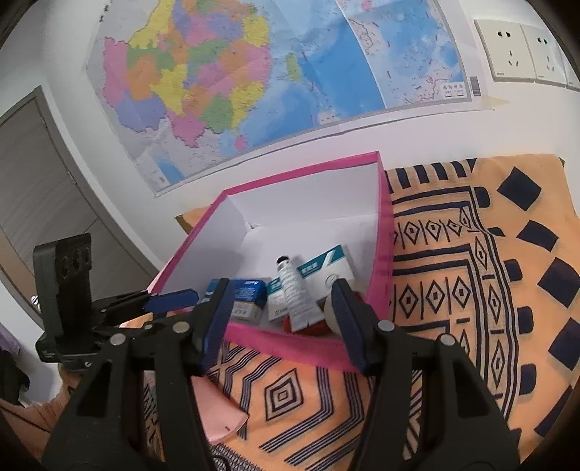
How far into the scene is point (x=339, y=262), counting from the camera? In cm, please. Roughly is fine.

25 centimeters.

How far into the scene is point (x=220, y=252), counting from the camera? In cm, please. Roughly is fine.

40 centimeters.

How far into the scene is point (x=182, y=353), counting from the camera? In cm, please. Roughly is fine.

6 centimeters.

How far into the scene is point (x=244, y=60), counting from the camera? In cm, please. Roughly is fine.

28 centimeters.

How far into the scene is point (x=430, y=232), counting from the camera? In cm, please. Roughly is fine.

25 centimeters.

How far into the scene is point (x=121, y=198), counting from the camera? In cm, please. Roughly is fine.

98 centimeters.

